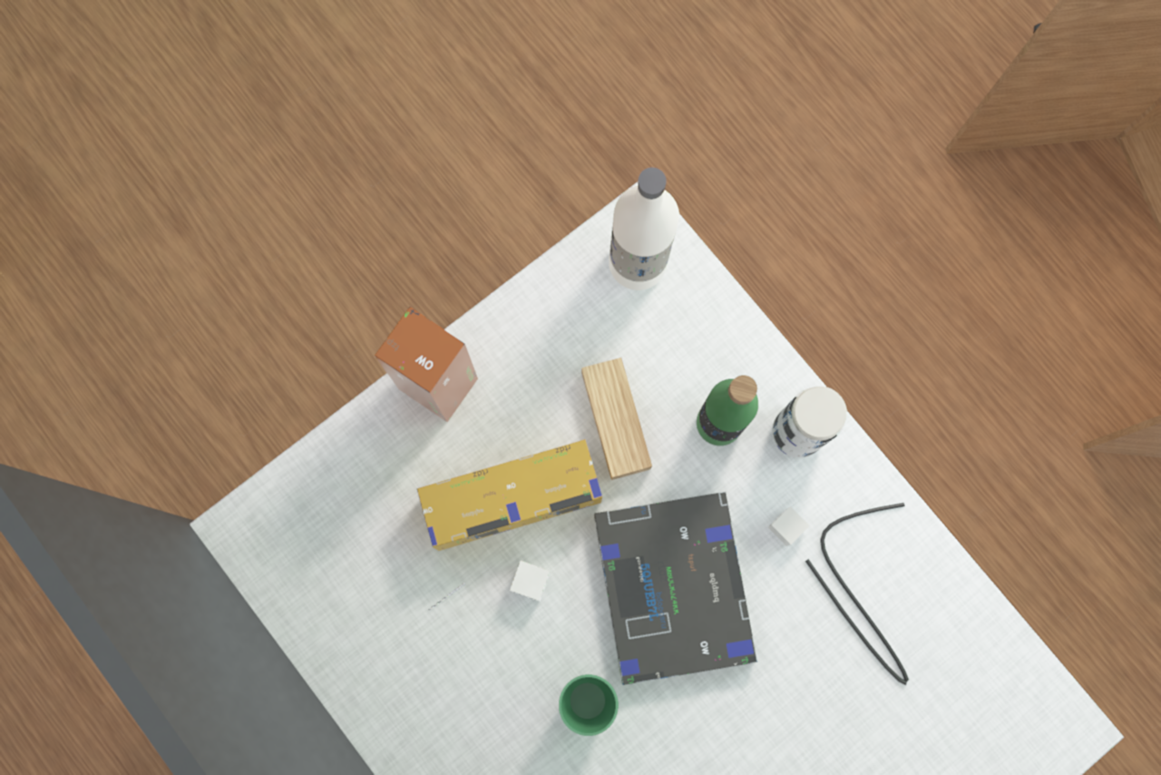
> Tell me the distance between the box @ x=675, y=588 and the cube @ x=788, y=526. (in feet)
0.5
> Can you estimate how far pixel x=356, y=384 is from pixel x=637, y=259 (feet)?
3.9
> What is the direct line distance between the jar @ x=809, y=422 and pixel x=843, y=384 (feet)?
3.8
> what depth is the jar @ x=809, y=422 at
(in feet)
4.7
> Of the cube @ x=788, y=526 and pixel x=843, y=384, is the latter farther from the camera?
Yep.
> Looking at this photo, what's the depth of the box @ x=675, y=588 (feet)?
5.0
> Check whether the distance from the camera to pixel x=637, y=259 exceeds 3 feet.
Yep.
